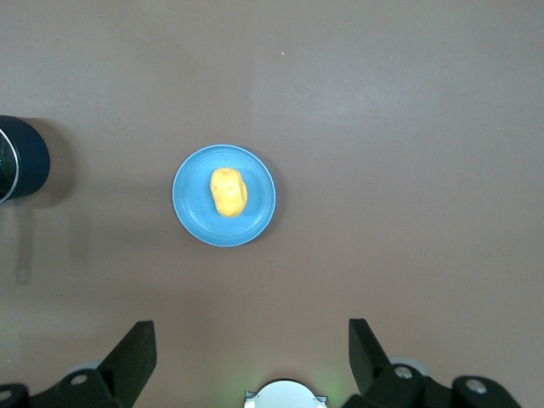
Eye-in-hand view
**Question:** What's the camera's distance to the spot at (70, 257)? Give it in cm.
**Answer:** 69.5 cm

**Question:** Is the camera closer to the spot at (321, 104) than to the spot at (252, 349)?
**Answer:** yes

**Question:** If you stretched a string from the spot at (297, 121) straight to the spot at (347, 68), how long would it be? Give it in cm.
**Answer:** 12.8 cm

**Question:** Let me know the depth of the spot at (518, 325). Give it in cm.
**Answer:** 67.7 cm

